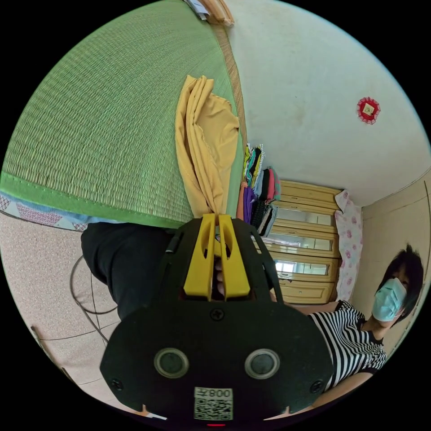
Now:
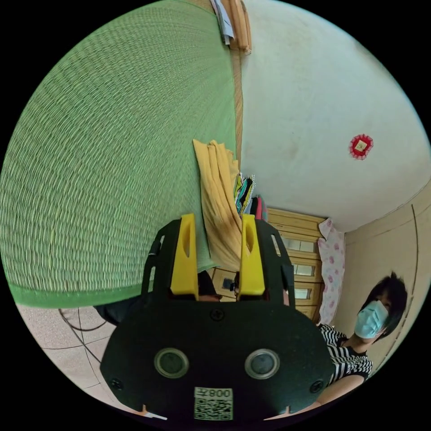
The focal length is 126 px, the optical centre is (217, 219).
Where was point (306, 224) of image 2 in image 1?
[322, 196]
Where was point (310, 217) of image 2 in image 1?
[326, 188]
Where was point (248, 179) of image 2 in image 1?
[256, 149]
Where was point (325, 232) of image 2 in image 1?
[342, 205]
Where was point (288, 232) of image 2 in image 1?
[304, 205]
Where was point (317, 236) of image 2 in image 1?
[334, 208]
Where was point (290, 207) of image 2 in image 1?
[304, 179]
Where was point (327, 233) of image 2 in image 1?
[344, 205]
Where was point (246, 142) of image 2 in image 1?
[249, 111]
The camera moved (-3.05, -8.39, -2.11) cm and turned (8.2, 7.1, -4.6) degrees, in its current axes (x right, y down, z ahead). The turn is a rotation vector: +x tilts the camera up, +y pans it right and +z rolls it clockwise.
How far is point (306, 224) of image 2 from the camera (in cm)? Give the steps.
In image 1: (322, 196)
Lens distortion: too large to triangulate
Estimated depth ≈ 185.1 cm
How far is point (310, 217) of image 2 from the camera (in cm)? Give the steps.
In image 1: (326, 188)
Lens distortion: too large to triangulate
Estimated depth ≈ 187.1 cm
